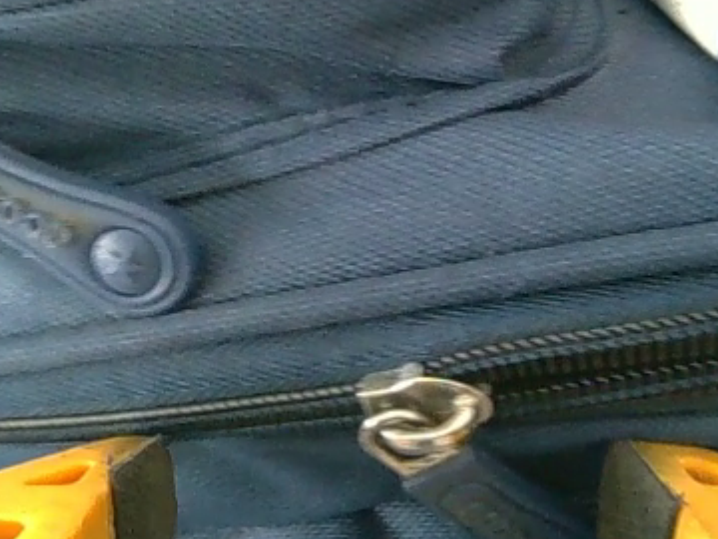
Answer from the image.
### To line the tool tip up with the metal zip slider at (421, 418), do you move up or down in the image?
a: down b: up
b: up

